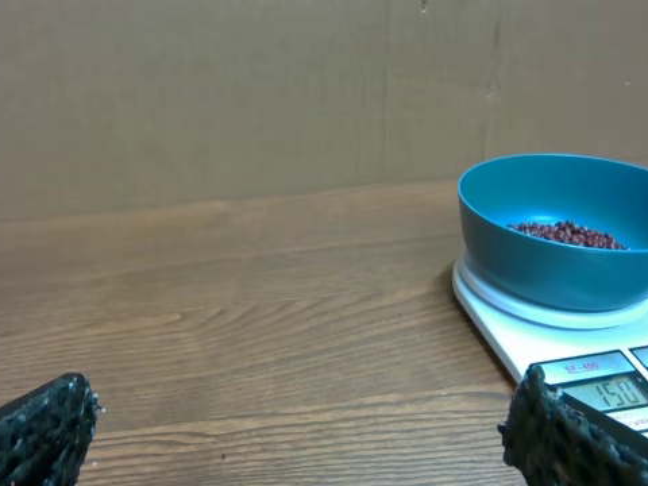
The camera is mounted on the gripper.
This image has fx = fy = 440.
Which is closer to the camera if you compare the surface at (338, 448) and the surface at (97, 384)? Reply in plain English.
The nearer one is the surface at (338, 448).
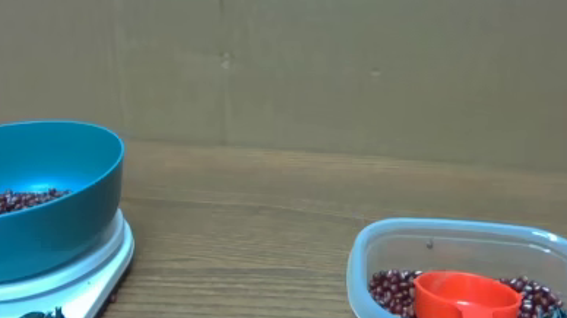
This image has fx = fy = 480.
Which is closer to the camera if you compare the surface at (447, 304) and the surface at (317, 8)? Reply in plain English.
The nearer one is the surface at (447, 304).
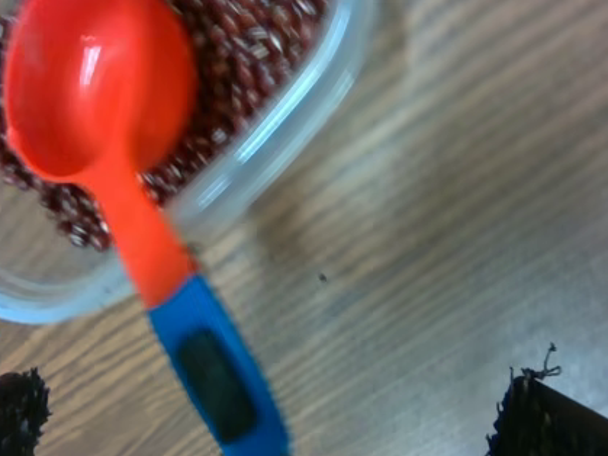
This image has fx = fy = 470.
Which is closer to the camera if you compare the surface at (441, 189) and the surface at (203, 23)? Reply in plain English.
The nearer one is the surface at (203, 23).
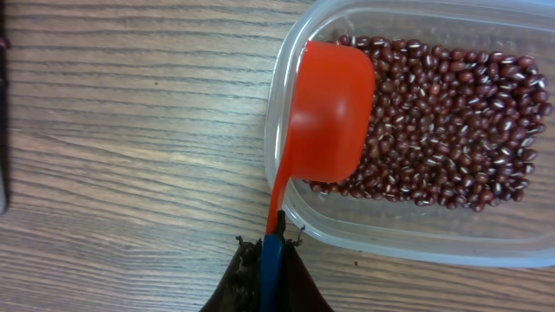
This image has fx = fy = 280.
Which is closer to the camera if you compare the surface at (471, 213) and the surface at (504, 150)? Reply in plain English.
The nearer one is the surface at (504, 150).
